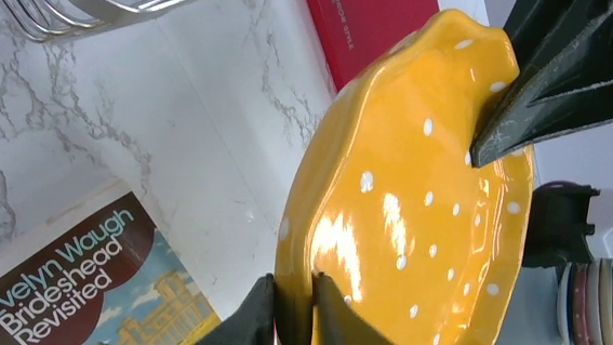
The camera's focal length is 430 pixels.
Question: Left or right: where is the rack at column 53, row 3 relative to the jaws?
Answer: left

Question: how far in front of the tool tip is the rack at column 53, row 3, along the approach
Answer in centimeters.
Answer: 15.1 centimeters

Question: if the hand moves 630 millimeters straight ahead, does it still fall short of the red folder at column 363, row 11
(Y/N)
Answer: N

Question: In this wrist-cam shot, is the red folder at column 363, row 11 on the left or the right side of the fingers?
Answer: right

